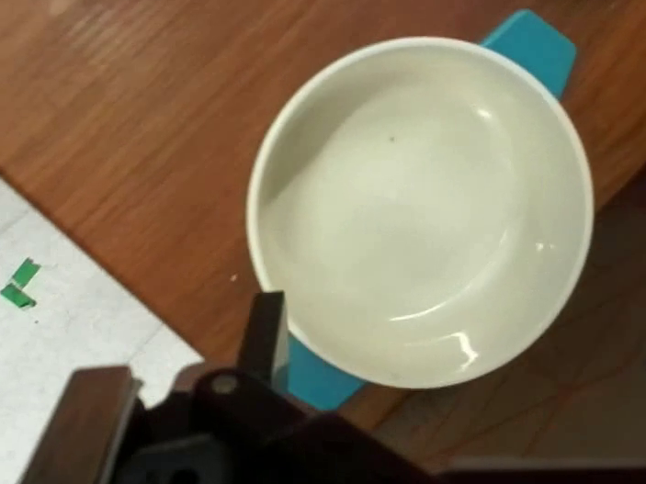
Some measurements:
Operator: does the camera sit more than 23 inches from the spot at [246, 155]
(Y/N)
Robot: N
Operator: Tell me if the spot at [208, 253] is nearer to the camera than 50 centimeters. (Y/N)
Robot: Y
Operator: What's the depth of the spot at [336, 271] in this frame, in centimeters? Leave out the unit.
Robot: 30.5
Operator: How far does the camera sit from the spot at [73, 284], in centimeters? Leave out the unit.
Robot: 102.1
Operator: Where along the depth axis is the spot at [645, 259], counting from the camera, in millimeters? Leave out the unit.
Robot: 310
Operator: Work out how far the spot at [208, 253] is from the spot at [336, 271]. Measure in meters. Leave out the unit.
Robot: 0.058
